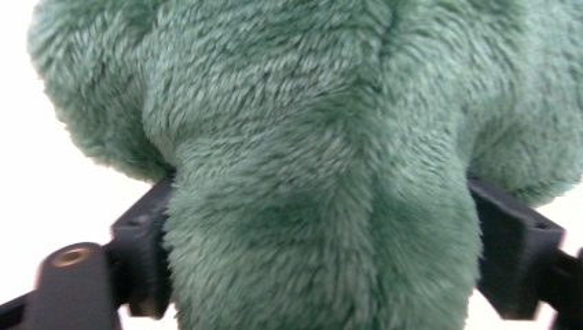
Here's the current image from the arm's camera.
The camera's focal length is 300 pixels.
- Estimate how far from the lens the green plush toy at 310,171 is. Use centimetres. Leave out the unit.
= 6.6
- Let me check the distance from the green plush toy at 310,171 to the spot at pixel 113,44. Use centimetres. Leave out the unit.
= 5.6
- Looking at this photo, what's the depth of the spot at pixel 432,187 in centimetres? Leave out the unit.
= 6.9
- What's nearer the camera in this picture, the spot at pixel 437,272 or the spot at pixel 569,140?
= spot at pixel 437,272
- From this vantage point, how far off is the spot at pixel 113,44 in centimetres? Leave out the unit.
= 7.1
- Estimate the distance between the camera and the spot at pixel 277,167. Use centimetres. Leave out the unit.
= 6.6
